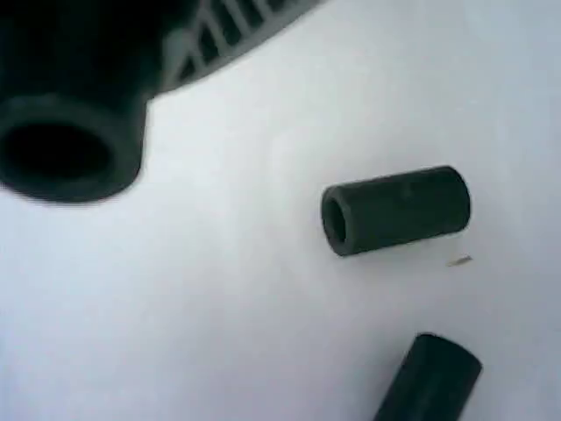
Relative to the camera, the point at x=320, y=23 sits at a depth of 0.207 m.
